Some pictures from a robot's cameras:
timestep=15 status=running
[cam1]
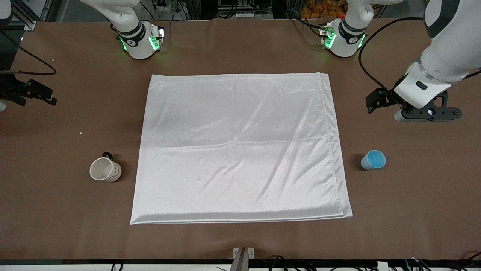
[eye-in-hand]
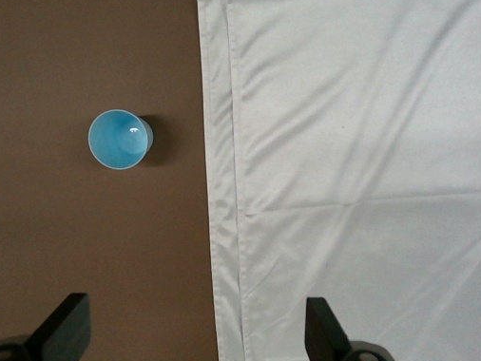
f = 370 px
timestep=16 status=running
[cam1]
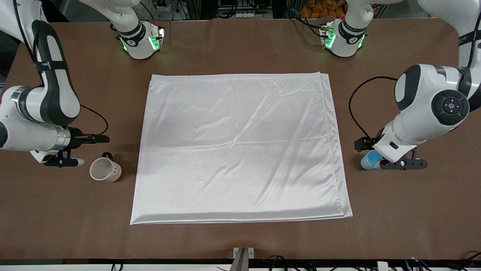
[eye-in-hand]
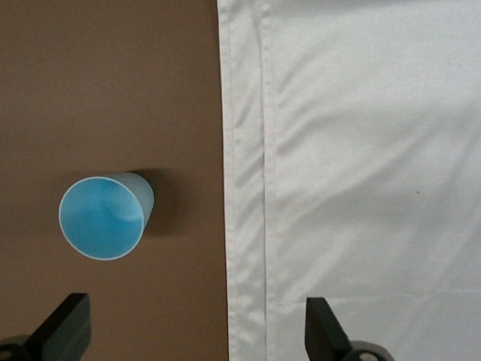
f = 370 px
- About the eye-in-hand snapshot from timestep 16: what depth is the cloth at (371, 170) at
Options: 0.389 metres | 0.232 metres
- 0.389 metres
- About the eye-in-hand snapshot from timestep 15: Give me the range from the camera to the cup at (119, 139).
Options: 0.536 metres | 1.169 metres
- 0.536 metres
